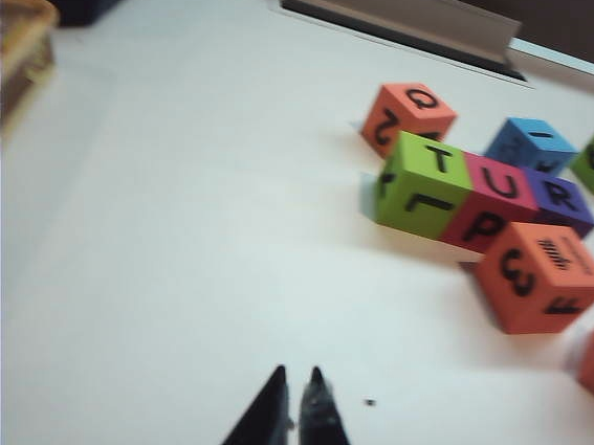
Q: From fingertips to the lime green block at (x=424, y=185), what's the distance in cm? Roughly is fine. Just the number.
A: 23
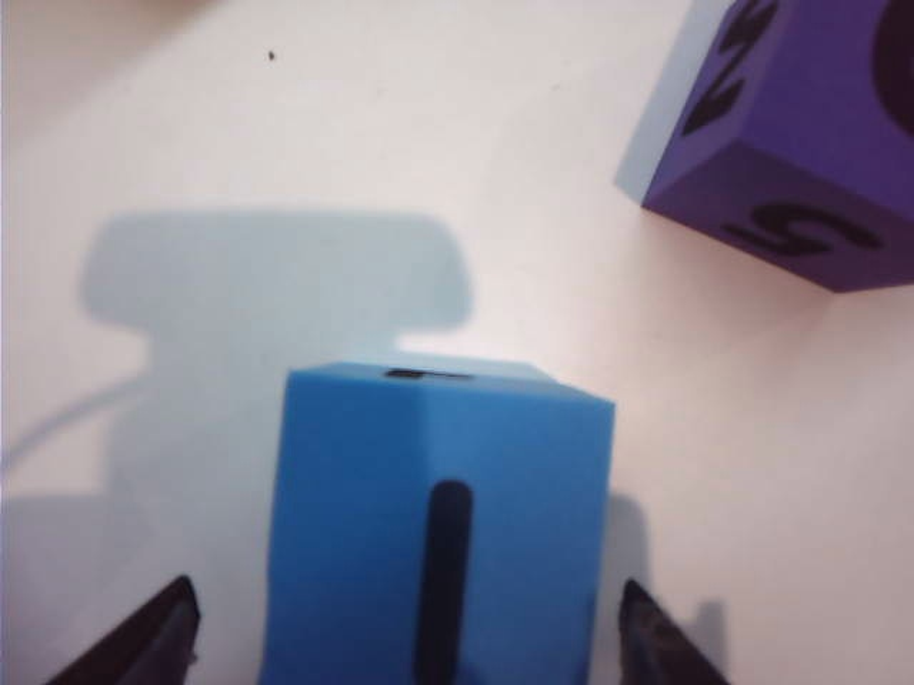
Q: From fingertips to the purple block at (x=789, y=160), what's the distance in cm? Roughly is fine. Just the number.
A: 9
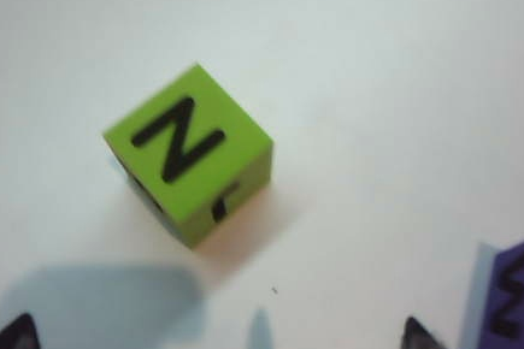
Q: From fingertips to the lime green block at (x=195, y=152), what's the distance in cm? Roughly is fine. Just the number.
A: 13
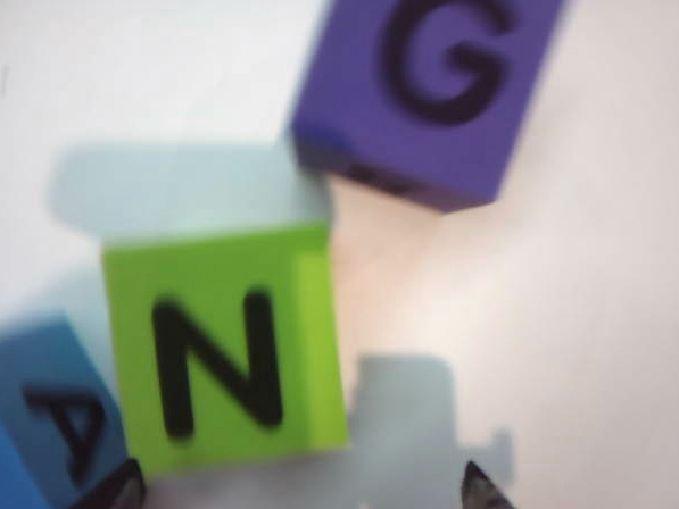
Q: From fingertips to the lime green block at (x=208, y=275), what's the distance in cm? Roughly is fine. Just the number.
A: 5
